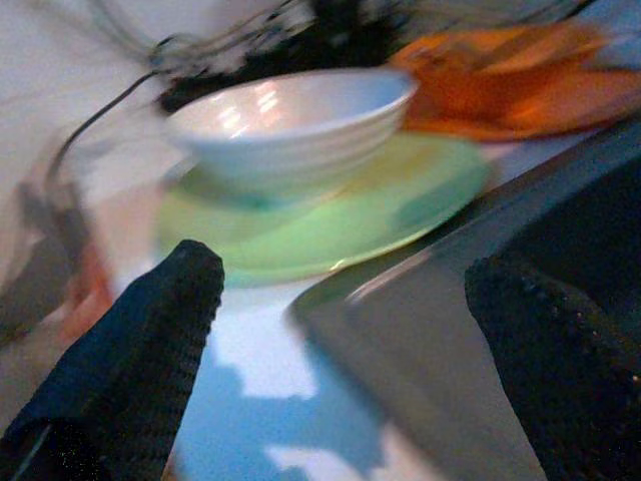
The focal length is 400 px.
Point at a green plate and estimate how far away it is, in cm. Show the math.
Location: (422, 177)
Opposite edges: (157, 238), (484, 183)
Size in the image = sqrt((484 - 157)^2 + (238 - 183)^2) = 332 px
Actual size ≈ 20.9 cm
Distance = focal length * actual size / size in the image = 400 * 20.9 / 332 = 25.2 cm
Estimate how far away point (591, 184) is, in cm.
26.4
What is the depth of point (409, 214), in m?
0.241
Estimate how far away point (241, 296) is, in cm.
21.5
